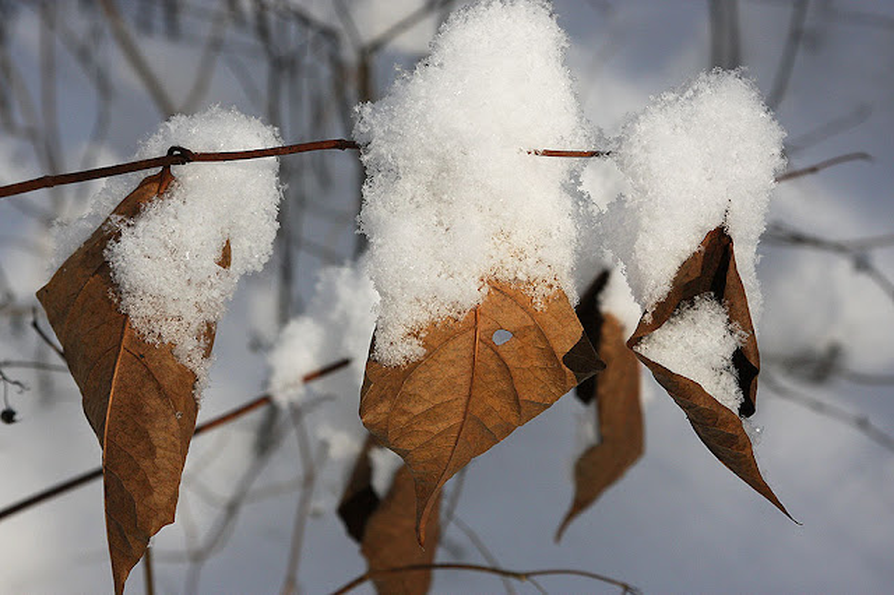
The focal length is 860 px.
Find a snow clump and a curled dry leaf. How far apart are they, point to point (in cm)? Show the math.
Snow clump: at (189, 231), depth ≈ 16.8 cm
Curled dry leaf: at (745, 358), depth ≈ 16.2 cm
Gap across the image ≈ 11.0 cm
Depth gap = 16.8 - 16.2 = 0.6 cm
Straight-line distance = √(gap across the image² + depth gap²) = √(11.0² + 0.6²) = 11.0 cm
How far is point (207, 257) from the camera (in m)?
0.17
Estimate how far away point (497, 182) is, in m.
0.16
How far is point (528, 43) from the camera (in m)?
0.17
